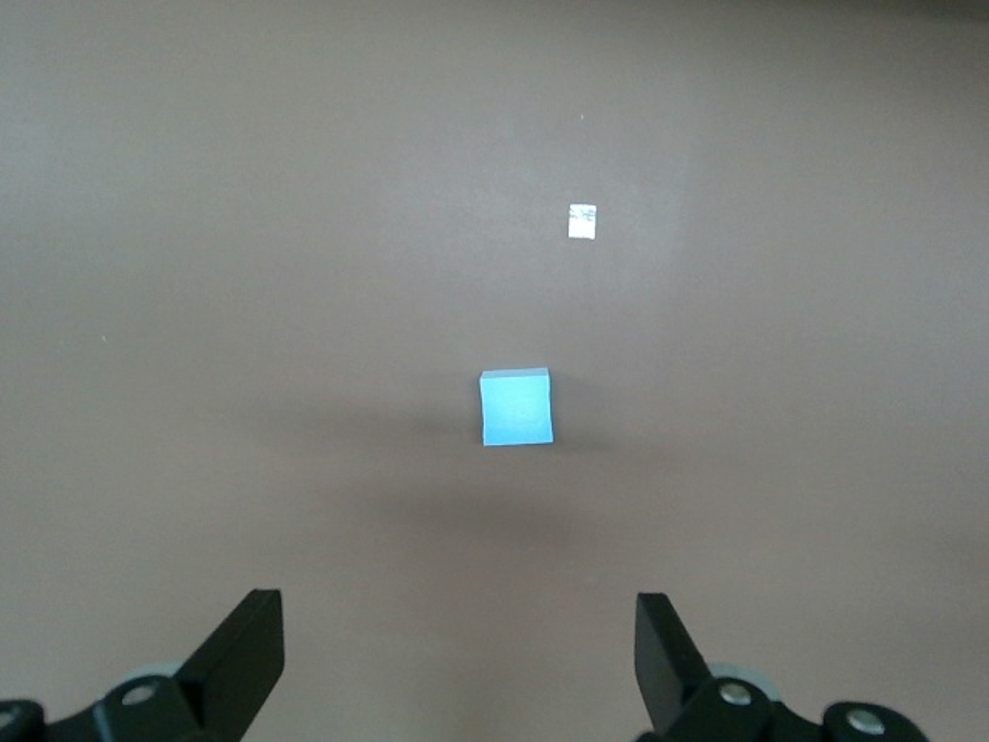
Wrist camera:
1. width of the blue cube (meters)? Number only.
0.058
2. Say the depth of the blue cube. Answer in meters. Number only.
0.527
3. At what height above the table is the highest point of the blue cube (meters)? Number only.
0.054
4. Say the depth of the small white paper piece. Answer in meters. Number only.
0.552
